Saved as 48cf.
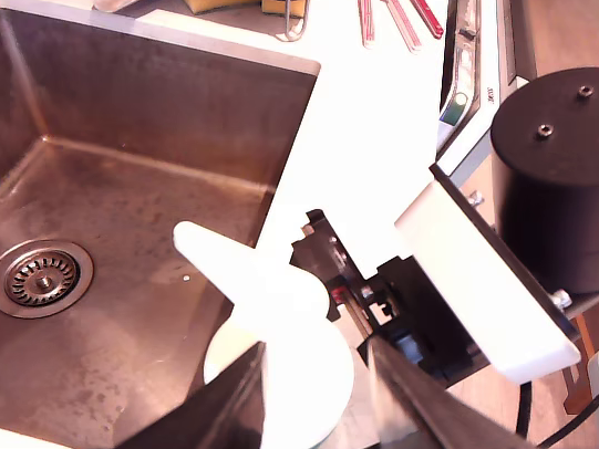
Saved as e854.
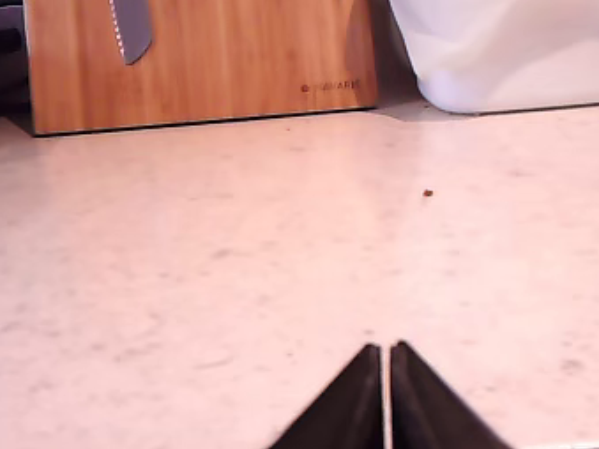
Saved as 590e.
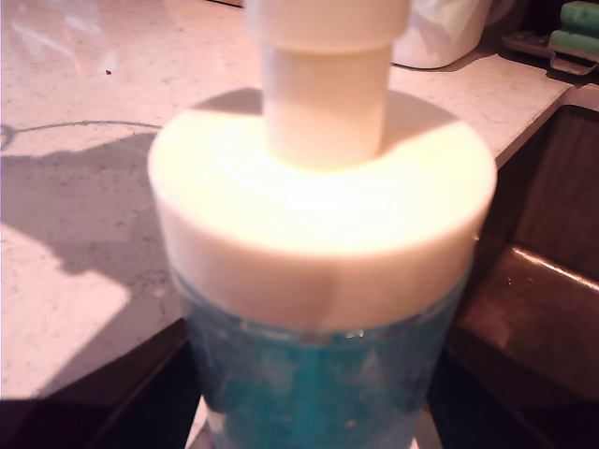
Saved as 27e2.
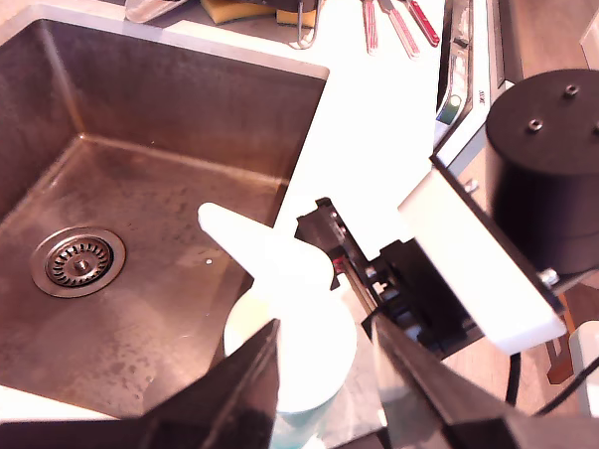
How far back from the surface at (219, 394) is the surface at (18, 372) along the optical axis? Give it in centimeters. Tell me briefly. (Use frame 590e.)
8.0 cm more distance.
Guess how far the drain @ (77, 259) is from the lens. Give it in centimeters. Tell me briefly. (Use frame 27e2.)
It's roughly 60.6 cm from the lens.
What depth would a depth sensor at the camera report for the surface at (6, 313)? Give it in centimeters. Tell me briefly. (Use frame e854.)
Maybe 32.2 cm.
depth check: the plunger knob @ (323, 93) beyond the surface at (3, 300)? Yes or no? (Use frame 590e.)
no
